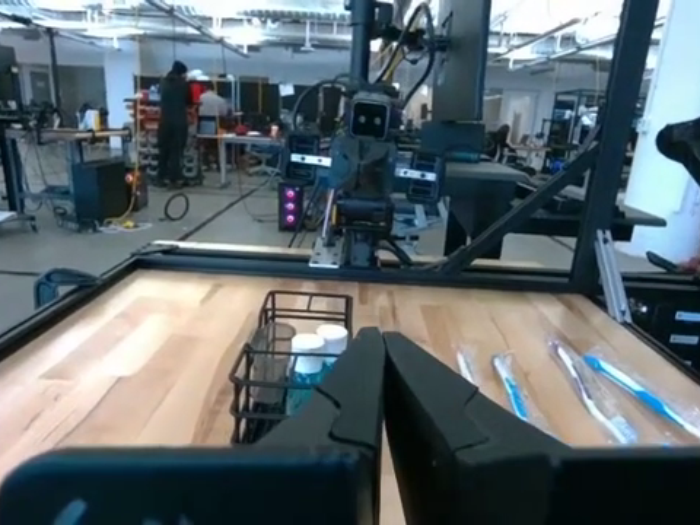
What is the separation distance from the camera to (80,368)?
0.479 meters

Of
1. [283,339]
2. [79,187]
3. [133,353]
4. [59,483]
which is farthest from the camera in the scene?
[79,187]

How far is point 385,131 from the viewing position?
22.45 inches

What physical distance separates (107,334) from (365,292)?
1.188 feet

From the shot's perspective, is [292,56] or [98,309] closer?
[98,309]

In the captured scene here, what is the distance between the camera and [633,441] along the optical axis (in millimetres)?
416

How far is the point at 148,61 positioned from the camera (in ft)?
14.881

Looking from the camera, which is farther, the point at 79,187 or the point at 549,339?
the point at 79,187

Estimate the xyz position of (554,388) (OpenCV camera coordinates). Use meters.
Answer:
(0.214, 0.132, 0.495)

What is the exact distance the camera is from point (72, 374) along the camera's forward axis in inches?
18.36

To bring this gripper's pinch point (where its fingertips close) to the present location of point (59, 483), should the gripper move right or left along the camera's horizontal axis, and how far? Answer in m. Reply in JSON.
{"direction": "left", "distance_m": 0.029}

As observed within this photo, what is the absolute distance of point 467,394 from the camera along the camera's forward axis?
0.072m

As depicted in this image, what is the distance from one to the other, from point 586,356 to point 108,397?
1.716 ft

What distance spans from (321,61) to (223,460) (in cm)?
481.5

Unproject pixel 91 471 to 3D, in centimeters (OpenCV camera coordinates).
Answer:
(-1.9, 1.5, 3.4)

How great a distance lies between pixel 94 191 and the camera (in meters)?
3.578

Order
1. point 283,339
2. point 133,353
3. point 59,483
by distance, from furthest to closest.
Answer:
point 133,353
point 283,339
point 59,483

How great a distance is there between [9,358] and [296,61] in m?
4.446

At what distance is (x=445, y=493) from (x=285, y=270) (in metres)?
0.730

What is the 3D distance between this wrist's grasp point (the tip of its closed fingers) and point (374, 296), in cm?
60.5

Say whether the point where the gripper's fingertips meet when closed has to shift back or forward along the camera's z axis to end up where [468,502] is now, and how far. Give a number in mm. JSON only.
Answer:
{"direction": "back", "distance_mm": 55}

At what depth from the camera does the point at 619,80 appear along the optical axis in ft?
2.145

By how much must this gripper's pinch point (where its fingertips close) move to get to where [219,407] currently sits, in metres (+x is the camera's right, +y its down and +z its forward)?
(-0.128, 0.114, 0.323)

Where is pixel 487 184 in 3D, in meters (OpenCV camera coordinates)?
(0.335, -0.190, 1.159)

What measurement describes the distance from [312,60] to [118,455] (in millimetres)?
4823

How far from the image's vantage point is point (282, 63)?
14.659 ft

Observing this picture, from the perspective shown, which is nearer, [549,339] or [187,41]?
[549,339]
